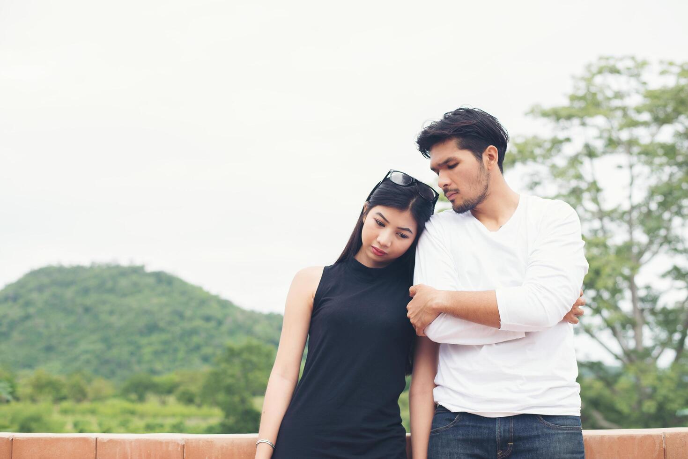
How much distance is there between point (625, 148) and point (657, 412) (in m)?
5.40

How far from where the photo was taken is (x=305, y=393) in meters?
1.78

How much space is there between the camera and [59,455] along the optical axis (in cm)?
194

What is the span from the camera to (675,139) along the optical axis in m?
12.0

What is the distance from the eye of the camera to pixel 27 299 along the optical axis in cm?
3562

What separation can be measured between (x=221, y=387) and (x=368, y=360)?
21244 millimetres

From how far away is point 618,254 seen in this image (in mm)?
12164

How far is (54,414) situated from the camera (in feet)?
76.5

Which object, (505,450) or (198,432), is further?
(198,432)

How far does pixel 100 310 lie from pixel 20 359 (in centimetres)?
486

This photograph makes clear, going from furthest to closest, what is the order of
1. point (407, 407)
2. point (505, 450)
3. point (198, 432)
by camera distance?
point (198, 432) → point (407, 407) → point (505, 450)

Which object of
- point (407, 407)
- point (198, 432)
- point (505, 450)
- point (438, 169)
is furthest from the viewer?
point (198, 432)

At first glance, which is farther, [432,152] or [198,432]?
[198,432]

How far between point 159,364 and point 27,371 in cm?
681

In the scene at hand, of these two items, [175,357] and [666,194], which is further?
[175,357]

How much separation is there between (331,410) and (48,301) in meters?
38.2

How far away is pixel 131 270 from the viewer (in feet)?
124

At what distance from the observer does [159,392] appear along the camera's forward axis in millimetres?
25672

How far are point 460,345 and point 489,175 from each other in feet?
1.83

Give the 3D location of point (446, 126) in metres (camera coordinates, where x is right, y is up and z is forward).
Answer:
(0.33, 0.33, 1.91)

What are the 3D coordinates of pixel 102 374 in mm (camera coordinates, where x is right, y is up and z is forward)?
(-11869, -7119, 29047)

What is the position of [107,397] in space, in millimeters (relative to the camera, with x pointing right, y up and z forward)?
(-10110, -7197, 25281)

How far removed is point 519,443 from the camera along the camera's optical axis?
1.63 meters
